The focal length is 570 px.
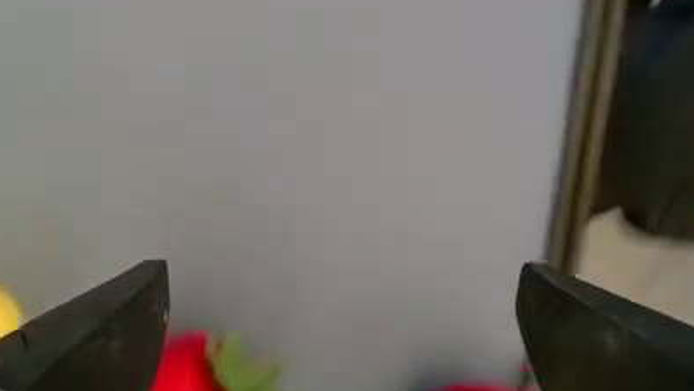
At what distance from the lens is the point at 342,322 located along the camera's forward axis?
27.3 centimetres

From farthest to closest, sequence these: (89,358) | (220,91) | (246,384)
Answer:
(220,91)
(246,384)
(89,358)

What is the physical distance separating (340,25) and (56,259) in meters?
0.158

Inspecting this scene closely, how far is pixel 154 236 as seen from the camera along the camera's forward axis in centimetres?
23.5

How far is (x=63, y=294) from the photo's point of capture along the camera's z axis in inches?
8.87

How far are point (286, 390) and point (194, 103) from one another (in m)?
0.140

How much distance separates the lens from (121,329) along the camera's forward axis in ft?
0.272

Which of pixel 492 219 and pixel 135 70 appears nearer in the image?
pixel 135 70

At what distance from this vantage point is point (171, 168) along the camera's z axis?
234mm

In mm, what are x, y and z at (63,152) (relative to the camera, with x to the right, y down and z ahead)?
(-116, -17, 217)

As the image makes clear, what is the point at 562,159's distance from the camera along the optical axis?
30.2 centimetres

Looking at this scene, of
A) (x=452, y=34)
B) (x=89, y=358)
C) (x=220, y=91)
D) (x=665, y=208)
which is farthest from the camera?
(x=665, y=208)

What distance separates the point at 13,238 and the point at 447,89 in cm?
20.3

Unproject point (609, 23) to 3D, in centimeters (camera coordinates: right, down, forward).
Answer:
(12.8, -8.5, 29.6)

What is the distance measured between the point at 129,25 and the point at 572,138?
21.9 centimetres

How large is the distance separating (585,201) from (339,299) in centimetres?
13.6

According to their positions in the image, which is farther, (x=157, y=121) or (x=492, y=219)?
(x=492, y=219)

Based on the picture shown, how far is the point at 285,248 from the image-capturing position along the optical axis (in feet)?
0.844

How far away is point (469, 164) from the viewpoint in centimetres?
28.4

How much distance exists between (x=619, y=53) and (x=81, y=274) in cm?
28.3

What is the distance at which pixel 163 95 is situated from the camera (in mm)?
228

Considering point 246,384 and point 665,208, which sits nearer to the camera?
point 246,384

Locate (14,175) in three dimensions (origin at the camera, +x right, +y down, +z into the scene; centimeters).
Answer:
(-13.4, -0.8, 21.2)
